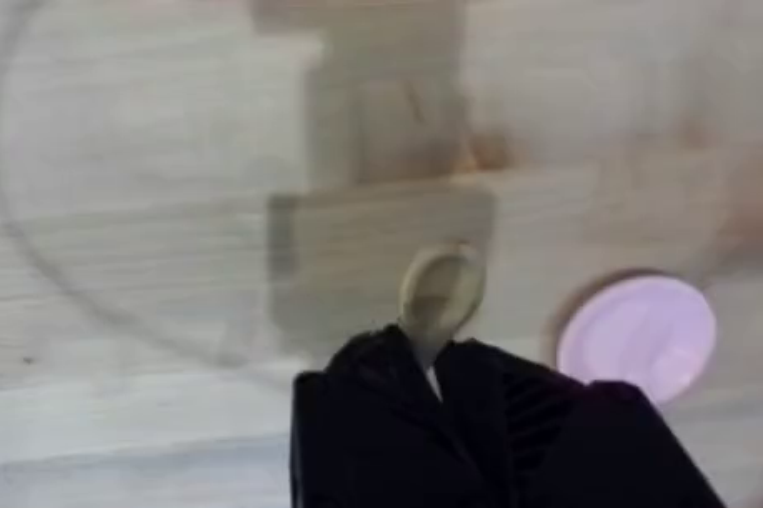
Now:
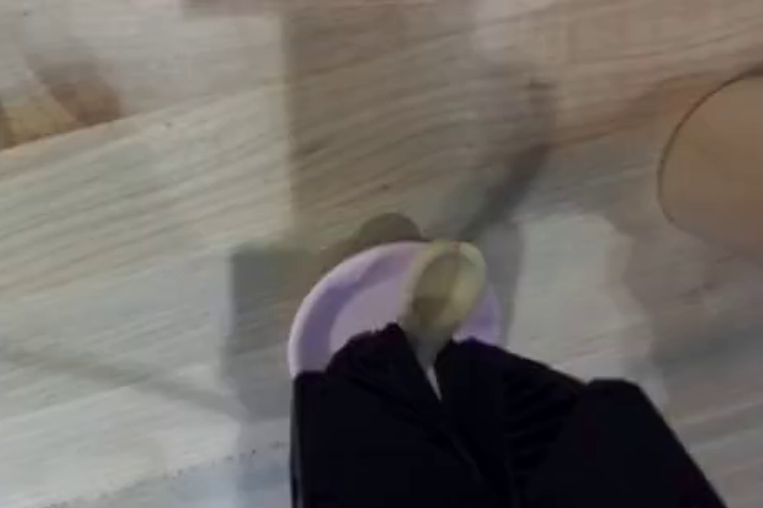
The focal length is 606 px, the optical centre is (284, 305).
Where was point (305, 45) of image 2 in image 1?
[629, 140]
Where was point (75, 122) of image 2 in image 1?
[473, 166]
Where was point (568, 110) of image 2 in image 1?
out of view
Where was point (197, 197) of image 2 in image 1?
[530, 225]
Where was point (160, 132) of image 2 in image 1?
[522, 180]
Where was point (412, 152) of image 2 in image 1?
[678, 217]
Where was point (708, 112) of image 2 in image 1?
out of view
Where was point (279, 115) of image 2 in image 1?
[599, 181]
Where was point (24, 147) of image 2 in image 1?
[437, 177]
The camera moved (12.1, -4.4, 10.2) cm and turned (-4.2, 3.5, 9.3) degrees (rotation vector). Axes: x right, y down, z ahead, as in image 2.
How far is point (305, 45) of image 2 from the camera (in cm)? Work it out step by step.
In image 1: (629, 140)
Lens distortion: small
Corrected for the turn = (629, 140) rotated by (4.2, -3.5, -9.3) degrees = (556, 46)
Shift in x = 556 - 305 = 251 px
Pixels from centre = 556 - 284 = 272 px
Depth = (focal length * move right - pixels from centre * move ahead) / shift = (606 * 12.1 - 272 * 10.2) / 251 = (7332.6 - 2774.4) / 251 = 4558.2 / 251 = 18.2 cm
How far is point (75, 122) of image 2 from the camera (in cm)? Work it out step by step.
In image 1: (473, 166)
Lens distortion: small
Corrected for the turn = (473, 166) rotated by (4.2, -3.5, -9.3) degrees = (408, 95)
Shift in x = 408 - 75 = 333 px
Pixels from centre = 408 - 284 = 124 px
Depth = (focal length * move right - pixels from centre * move ahead) / shift = (606 * 12.1 - 124 * 10.2) / 333 = (7332.6 - 1264.8) / 333 = 6067.8 / 333 = 18.2 cm
